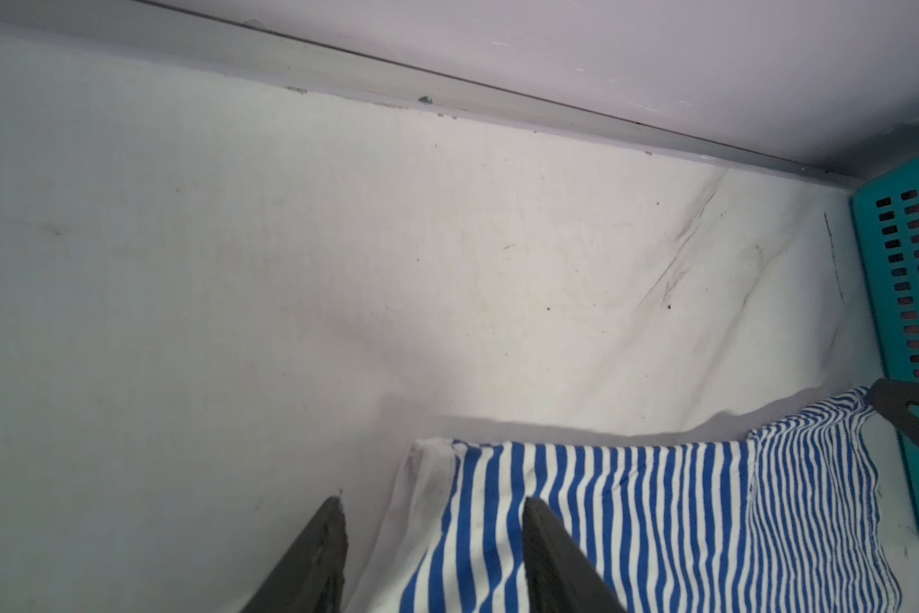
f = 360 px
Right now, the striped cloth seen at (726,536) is 165 mm from the gripper tips.
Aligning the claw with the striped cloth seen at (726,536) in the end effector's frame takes 137 mm to the right and 79 mm down.
